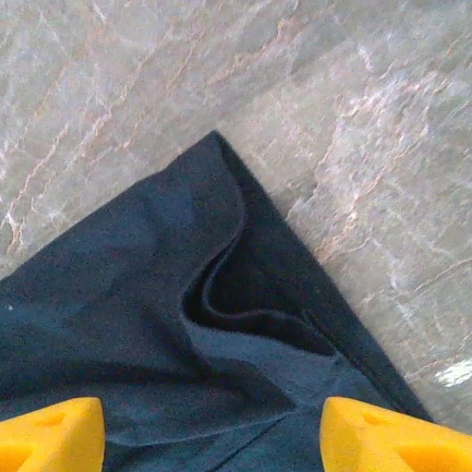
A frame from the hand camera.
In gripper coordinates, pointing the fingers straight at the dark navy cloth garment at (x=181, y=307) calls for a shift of 1.3cm left and 2.2cm down.
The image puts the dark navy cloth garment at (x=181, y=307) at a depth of 17.4cm.
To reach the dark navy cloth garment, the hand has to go left.
